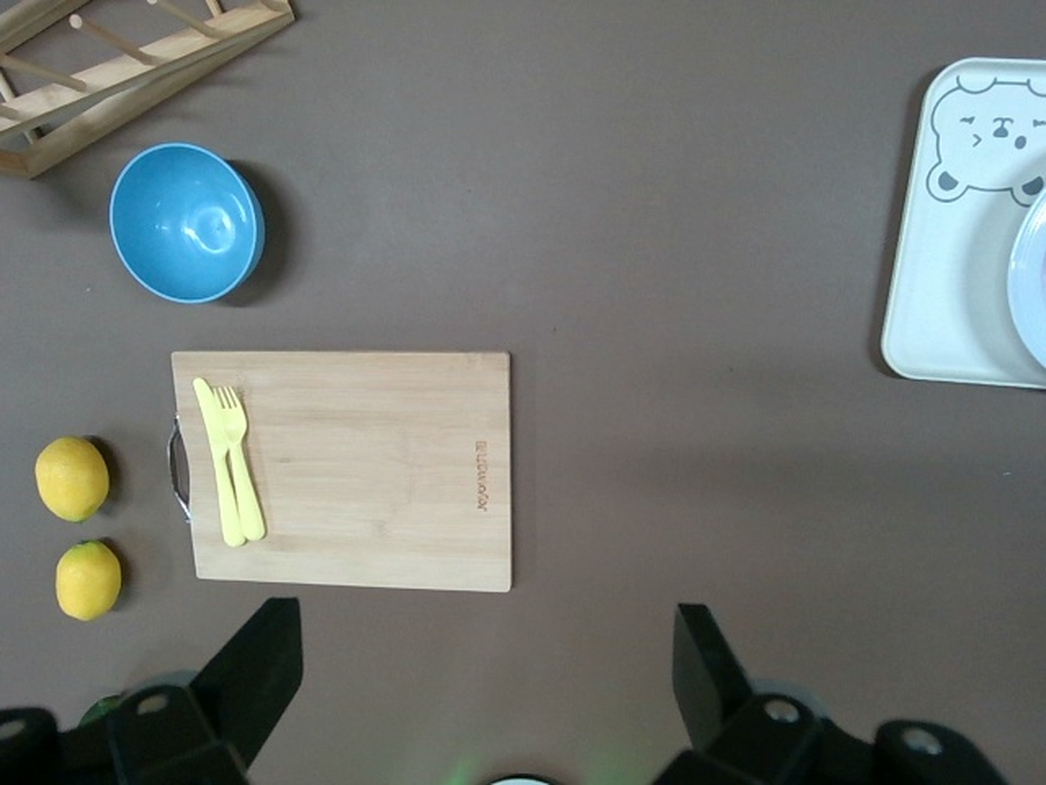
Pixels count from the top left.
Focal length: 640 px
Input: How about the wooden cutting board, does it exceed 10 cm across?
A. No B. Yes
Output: B.
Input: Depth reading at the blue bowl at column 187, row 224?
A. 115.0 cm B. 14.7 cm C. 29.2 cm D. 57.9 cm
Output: D.
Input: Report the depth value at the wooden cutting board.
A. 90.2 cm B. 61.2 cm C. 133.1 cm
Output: B.
